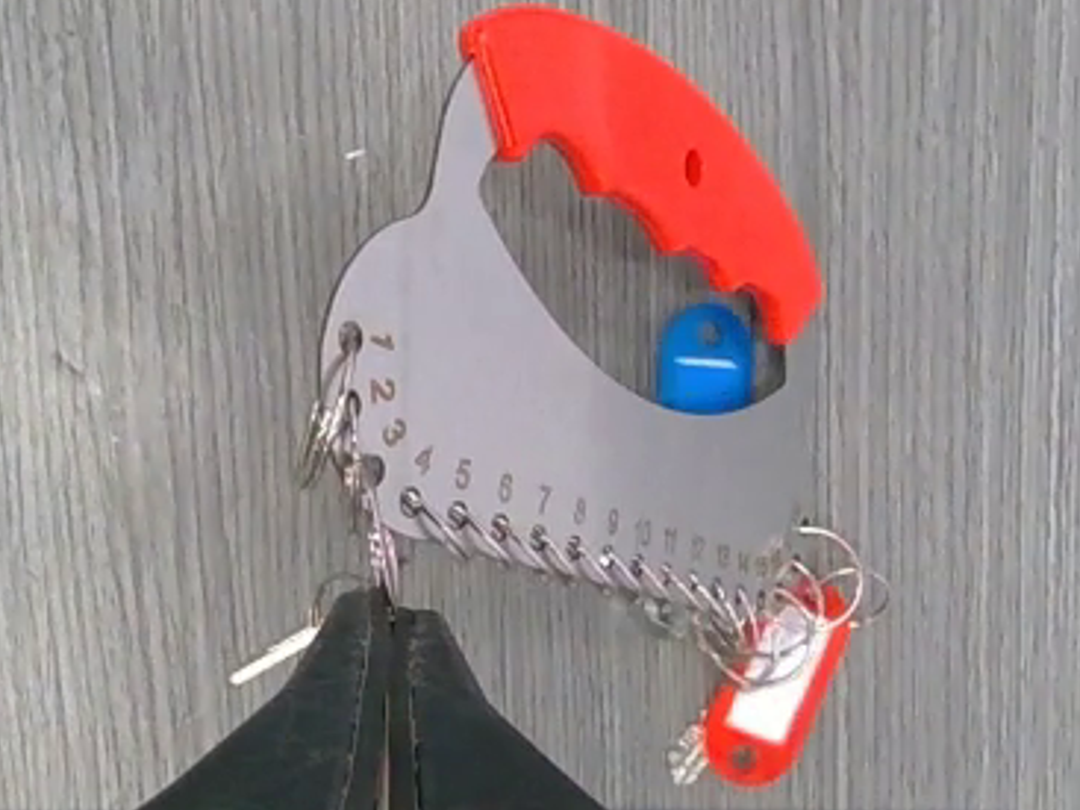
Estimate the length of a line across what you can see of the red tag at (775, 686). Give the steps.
Physical size ~ 4.8 cm
Edges: (730, 778), (826, 586)
Size in pixels = sqrt((826 - 730)**2 + (778 - 586)**2) = 215 px
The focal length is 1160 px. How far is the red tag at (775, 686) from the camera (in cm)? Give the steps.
Depth = focal length * physical size / size in pixels = 1160 * 4.8 / 215 = 25.9 cm
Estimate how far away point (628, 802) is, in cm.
25.6
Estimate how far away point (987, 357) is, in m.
0.253
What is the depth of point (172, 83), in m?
0.223
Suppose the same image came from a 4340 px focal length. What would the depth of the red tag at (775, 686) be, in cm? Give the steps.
Depth = focal length * physical size / size in pixels = 4340 * 4.8 / 215 = 96.9 cm
